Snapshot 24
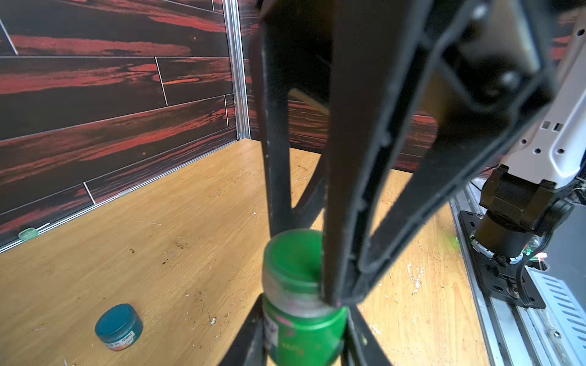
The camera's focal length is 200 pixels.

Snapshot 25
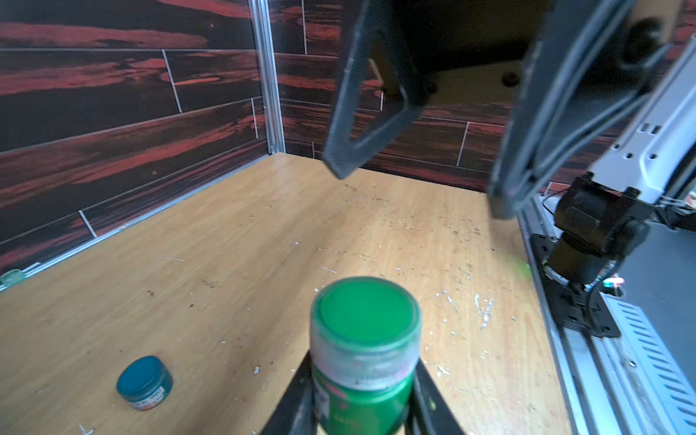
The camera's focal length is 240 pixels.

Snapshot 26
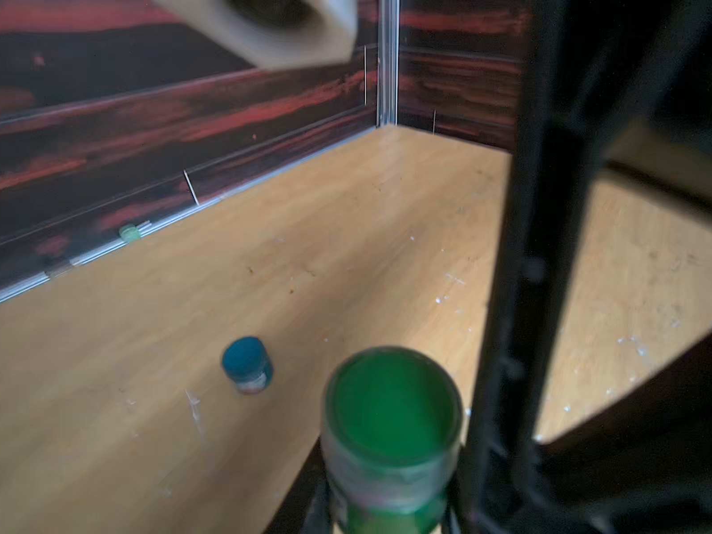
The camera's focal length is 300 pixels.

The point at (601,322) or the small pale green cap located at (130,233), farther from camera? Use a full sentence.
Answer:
The small pale green cap located at (130,233), it's more distant.
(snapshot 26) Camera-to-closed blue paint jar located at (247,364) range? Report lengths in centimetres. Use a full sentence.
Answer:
The closed blue paint jar located at (247,364) sits about 23.9 cm away.
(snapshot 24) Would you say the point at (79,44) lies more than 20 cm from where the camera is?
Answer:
Yes
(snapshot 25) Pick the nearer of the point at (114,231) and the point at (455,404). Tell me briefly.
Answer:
Going with the point at (455,404).
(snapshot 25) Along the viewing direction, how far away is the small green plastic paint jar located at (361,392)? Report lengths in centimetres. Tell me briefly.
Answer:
6.2 cm from the camera.
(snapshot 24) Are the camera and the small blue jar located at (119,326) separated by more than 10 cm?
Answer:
Yes
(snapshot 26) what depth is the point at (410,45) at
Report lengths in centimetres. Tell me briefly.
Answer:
About 65.4 cm from the camera.
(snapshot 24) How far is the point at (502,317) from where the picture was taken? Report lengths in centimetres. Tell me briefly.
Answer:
The point at (502,317) sits about 27.7 cm away.
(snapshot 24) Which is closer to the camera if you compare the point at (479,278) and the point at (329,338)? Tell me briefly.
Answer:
Pretty sure it's the point at (329,338).
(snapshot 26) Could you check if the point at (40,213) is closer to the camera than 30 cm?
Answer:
No
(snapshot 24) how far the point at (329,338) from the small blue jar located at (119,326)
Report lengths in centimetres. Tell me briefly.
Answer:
They're about 26.7 cm apart.
